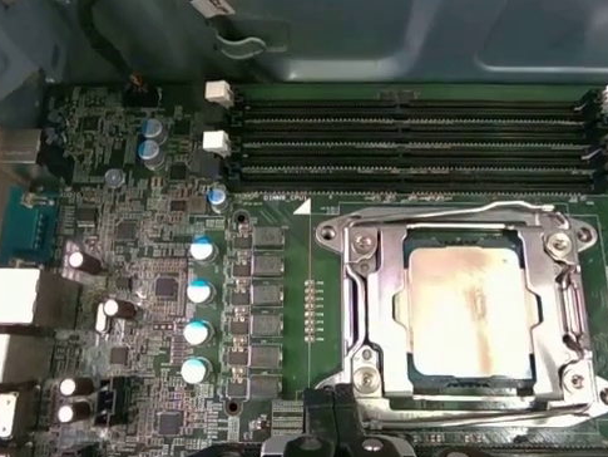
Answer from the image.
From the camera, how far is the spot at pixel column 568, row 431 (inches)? 6.5 inches
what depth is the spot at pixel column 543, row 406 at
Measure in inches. 6.5 inches
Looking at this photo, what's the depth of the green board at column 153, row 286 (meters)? 0.179 meters
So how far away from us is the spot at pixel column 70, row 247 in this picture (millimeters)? 183 millimeters
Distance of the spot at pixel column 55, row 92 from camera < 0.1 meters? no
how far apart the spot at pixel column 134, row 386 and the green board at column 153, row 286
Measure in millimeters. 34 millimeters
